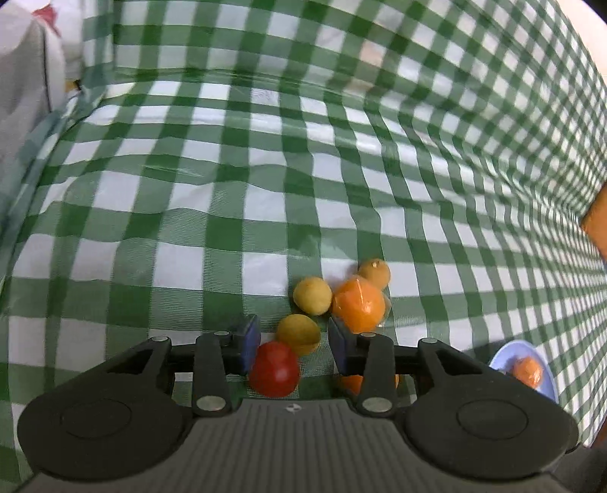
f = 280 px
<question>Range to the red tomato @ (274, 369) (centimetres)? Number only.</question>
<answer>14.8</answer>
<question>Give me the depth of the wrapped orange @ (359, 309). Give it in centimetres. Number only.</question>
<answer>18.2</answer>
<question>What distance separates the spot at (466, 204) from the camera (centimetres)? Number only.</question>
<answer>33.0</answer>
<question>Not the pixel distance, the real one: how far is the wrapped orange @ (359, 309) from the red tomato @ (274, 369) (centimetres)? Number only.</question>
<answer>6.9</answer>
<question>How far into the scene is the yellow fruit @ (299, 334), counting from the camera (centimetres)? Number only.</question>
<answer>16.8</answer>
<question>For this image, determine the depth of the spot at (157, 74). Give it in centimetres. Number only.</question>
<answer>26.4</answer>
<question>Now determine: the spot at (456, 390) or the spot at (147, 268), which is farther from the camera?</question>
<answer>spot at (147, 268)</answer>
